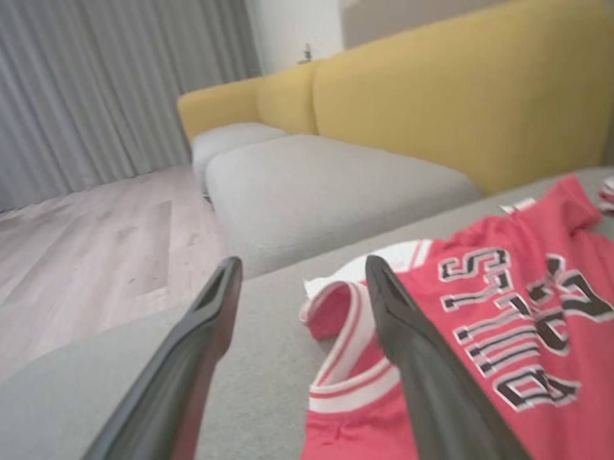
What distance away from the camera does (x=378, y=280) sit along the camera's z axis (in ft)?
0.314

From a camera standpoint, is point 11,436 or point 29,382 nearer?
point 11,436

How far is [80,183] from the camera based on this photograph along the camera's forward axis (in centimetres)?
312.9

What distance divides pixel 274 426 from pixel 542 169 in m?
0.757

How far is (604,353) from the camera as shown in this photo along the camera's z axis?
7.75 inches

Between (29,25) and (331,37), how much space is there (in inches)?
108.14

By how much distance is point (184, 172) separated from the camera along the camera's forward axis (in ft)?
9.876

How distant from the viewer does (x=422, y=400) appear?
67mm

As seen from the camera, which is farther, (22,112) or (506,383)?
(22,112)

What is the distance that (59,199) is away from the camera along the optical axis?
2.978 meters

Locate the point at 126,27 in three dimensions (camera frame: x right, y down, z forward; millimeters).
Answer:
(-1677, -1890, 2897)

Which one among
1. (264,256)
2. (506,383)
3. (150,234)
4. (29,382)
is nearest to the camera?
(506,383)

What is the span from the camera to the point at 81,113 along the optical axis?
9.729ft

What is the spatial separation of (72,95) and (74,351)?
11.439 feet

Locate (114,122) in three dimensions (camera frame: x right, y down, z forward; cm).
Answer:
(-191.4, -107.5, 309.6)

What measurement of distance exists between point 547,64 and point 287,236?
59.9 cm

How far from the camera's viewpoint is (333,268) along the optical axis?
0.406 metres

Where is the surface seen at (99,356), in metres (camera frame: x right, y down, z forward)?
(-0.236, 0.144, 0.341)

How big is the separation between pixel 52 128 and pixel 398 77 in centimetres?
337.4

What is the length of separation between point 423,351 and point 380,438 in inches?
6.03

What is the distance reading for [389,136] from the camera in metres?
1.064

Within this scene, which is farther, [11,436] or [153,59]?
[153,59]

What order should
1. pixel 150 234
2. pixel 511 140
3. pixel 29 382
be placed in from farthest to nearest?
pixel 150 234 → pixel 511 140 → pixel 29 382
